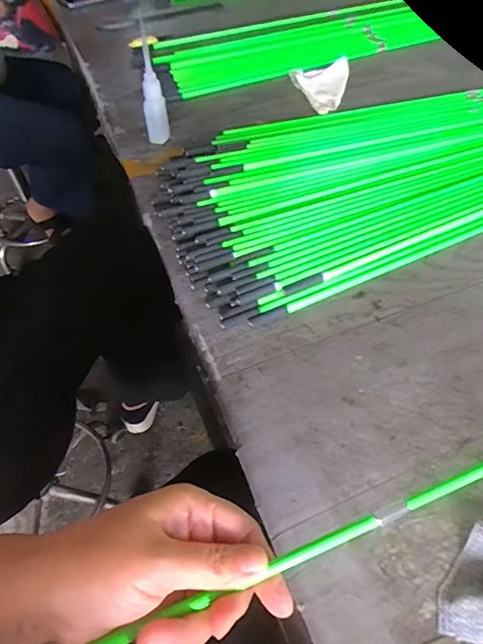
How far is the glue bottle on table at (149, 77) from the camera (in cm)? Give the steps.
Endpoints: (140, 17), (161, 145)
True size ≈ 16.3 cm
Size in pixels = √((161 − 140)² + (145 − 17)²) = 130 px
Focal length ≈ 420 px
Distance from the camera = focal length × true size / size in pixels = 420 × 16.3 / 130 = 52.7 cm
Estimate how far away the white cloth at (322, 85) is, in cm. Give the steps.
Endpoints: (290, 80), (349, 63)
True size ≈ 9.5 cm
Size in pixels = √((349 − 290)² + (80 − 63)²) = 61 px
Distance from the camera = focal length × true size / size in pixels = 420 × 9.5 / 61 = 65.4 cm
